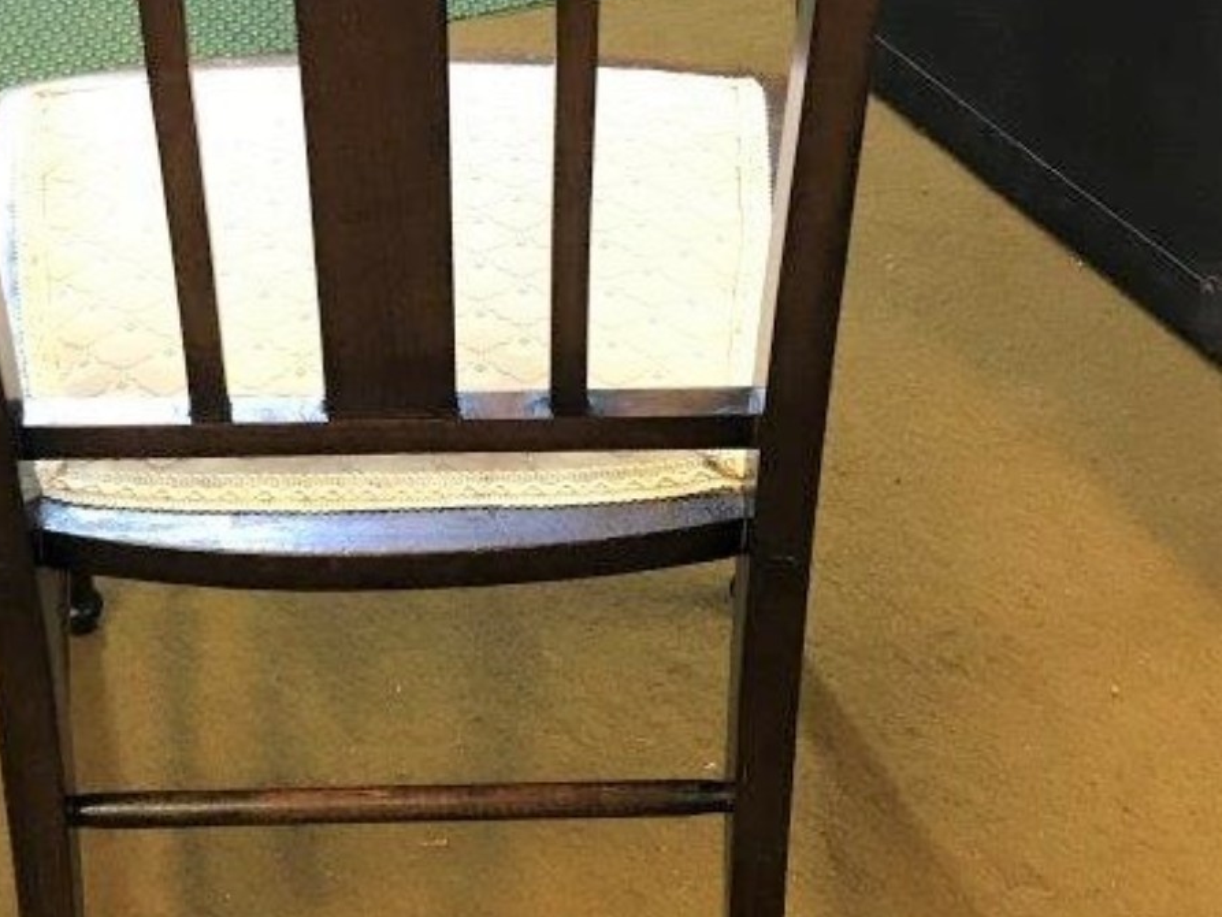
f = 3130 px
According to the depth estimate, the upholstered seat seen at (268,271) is 1.6 m from the camera.
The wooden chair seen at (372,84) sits 1.3 m from the camera.
